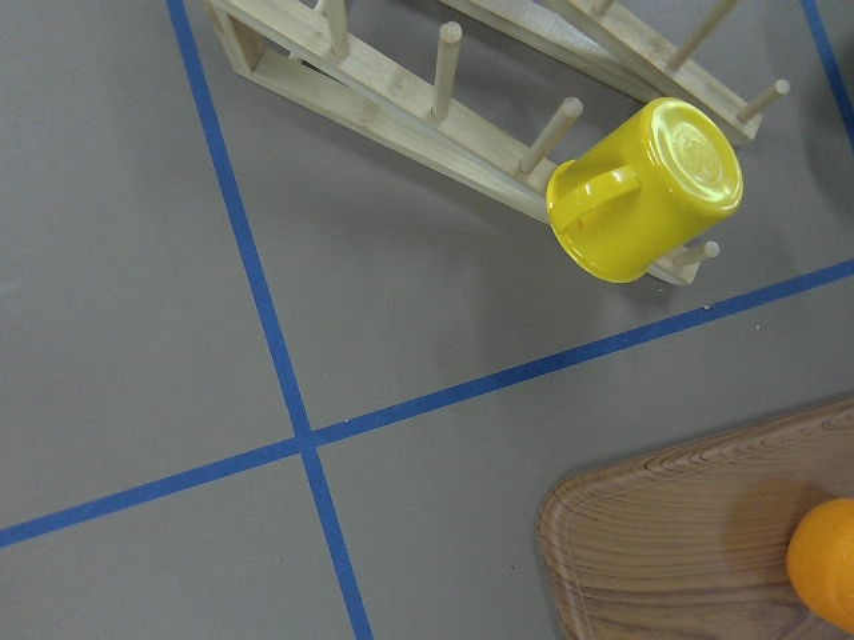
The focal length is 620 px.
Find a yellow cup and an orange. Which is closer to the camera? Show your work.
Yellow cup: pixel (659, 180), depth ≈ 27.6 cm
Orange: pixel (819, 559), depth ≈ 33.5 cm
Depths: 27.6 < 33.5
Closer to the camera: yellow cup
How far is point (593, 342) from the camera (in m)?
0.386
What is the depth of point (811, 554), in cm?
34.1
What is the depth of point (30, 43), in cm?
37.5
